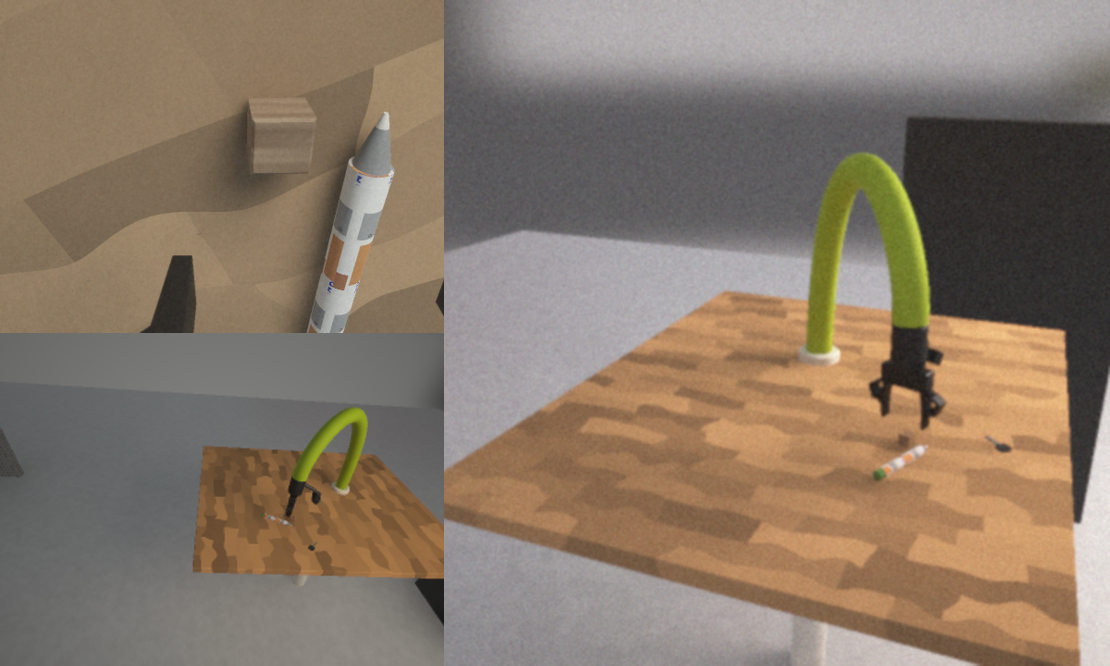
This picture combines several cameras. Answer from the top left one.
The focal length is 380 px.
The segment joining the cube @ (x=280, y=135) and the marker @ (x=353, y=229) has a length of 5.4cm.
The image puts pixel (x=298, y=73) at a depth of 13.1cm.
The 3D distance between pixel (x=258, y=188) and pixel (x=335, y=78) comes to 5.2cm.
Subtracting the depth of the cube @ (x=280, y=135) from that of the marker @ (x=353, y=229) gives 2.6cm.
